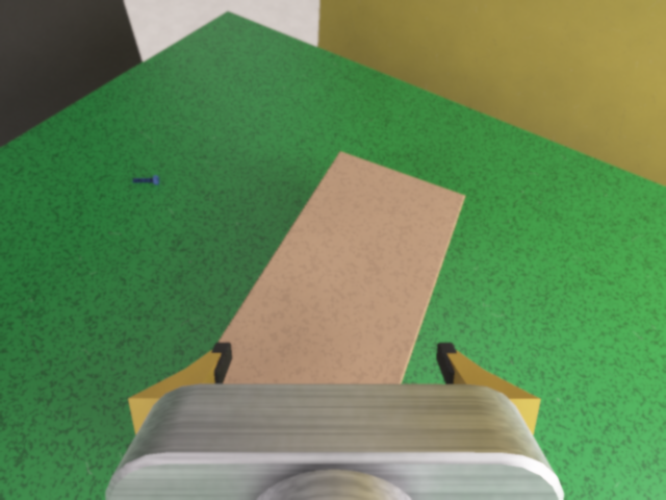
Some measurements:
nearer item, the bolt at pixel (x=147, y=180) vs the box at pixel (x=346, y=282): box
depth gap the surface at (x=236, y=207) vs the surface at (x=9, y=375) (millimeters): 83
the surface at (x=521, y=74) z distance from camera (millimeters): 597
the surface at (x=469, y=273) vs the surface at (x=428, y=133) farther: surface at (x=428, y=133)
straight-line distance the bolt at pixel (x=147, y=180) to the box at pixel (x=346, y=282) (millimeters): 191
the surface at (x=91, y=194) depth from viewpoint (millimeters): 324
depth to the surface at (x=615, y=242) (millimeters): 336
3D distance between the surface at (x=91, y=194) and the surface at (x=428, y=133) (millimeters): 289
